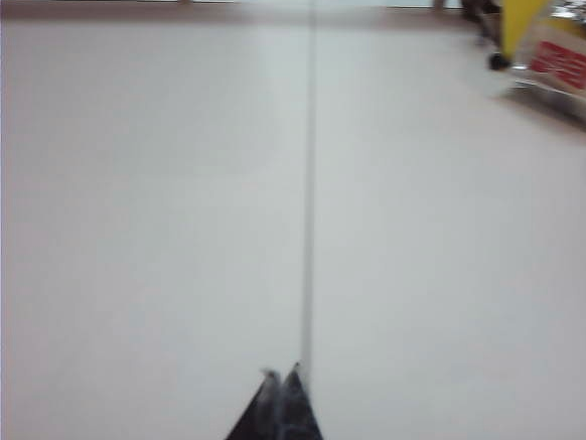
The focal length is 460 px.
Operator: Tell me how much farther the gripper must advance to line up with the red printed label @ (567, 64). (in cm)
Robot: ~37.0 centimetres
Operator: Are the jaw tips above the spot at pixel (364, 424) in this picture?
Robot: Yes
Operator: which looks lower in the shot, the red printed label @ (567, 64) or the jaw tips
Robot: The jaw tips
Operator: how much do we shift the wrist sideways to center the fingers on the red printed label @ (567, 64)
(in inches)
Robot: Right by 8.8 inches
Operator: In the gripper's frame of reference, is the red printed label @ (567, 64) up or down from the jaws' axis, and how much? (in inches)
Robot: Down by 1.4 inches
